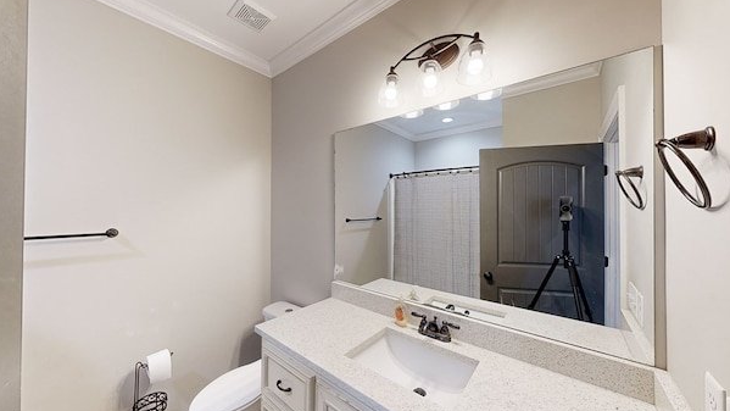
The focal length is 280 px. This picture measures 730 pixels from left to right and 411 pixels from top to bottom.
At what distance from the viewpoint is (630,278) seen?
897 millimetres

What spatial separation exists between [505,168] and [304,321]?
44.5 inches

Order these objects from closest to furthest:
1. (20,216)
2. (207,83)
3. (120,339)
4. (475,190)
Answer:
(20,216)
(475,190)
(120,339)
(207,83)

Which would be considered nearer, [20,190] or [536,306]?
[20,190]

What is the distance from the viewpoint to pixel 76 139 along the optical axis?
1358 millimetres

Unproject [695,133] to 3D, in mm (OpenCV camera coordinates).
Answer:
(637, -139, 549)

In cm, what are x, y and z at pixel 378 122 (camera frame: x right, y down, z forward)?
(7, -46, 155)

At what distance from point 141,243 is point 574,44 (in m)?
2.19

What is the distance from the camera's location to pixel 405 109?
4.66ft

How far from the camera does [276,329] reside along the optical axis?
1234 millimetres

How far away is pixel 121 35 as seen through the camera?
150 cm

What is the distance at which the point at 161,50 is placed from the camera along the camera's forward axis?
5.40 ft

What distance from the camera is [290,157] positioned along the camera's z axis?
81.0 inches

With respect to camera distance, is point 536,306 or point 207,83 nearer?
point 536,306

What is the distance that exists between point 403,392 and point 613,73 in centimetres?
120

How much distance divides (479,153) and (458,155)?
0.09 m

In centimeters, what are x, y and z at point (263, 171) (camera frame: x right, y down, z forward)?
(-78, -26, 217)

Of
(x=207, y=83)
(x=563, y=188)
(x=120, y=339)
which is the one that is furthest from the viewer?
(x=207, y=83)

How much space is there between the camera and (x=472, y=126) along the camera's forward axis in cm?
124

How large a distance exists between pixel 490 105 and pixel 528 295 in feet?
2.58

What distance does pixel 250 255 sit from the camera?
6.78 ft

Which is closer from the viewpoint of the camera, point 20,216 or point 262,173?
point 20,216

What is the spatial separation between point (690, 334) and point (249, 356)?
2.27 meters
